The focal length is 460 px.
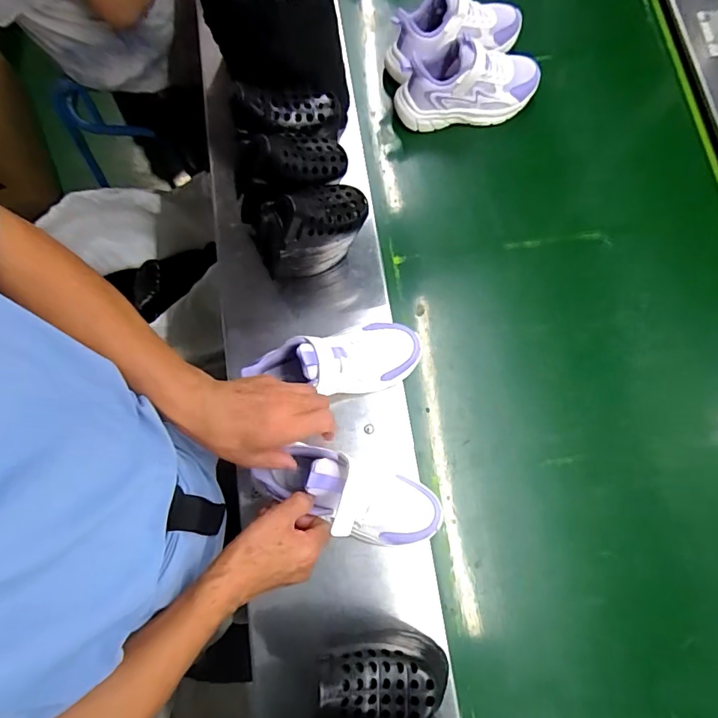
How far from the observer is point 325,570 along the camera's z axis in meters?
0.569

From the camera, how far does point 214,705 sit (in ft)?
3.516

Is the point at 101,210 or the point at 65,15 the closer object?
the point at 65,15

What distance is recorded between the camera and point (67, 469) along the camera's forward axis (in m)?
0.278

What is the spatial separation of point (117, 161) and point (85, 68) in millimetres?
676

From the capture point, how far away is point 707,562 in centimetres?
61.6

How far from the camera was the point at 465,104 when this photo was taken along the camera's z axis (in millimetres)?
752

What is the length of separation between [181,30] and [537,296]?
0.979 meters

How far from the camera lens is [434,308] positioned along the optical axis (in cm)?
70.0

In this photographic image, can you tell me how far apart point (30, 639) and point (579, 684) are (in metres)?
0.616

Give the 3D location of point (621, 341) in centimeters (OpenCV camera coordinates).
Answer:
(38.3, -2.3, 68.9)

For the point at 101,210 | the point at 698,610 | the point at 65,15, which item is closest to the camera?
the point at 698,610

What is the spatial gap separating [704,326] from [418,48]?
60.4 centimetres

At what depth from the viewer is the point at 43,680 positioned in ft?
0.801

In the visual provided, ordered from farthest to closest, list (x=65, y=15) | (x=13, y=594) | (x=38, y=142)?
(x=38, y=142) → (x=65, y=15) → (x=13, y=594)

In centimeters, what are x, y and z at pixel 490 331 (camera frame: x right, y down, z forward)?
(19.4, -3.9, 69.4)

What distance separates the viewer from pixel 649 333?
696 millimetres

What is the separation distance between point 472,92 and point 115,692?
849mm

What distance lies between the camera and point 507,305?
702 millimetres

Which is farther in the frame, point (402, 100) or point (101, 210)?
point (101, 210)

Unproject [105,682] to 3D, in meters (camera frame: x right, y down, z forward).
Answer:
(-0.189, 0.242, 0.333)

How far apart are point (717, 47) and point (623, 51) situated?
0.475 feet
